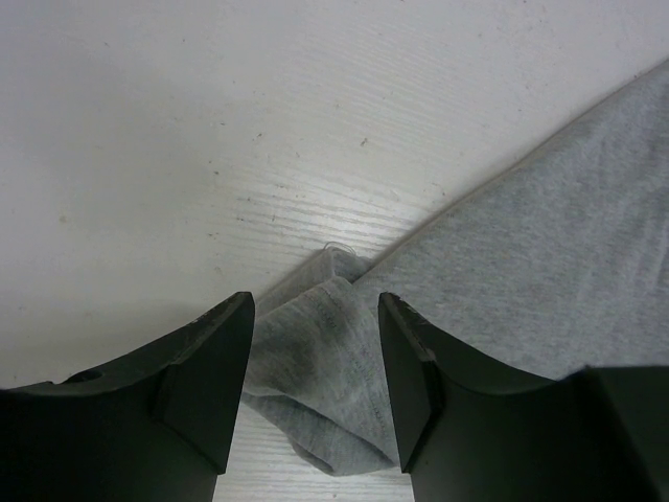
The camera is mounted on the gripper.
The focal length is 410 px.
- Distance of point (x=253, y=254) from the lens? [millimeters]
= 195
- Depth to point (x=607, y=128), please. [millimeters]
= 274
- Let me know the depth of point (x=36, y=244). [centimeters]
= 16.7
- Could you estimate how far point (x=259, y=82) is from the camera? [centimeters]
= 20.0
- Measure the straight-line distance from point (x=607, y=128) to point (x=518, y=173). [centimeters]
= 8.9
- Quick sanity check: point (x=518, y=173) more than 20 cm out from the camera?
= Yes
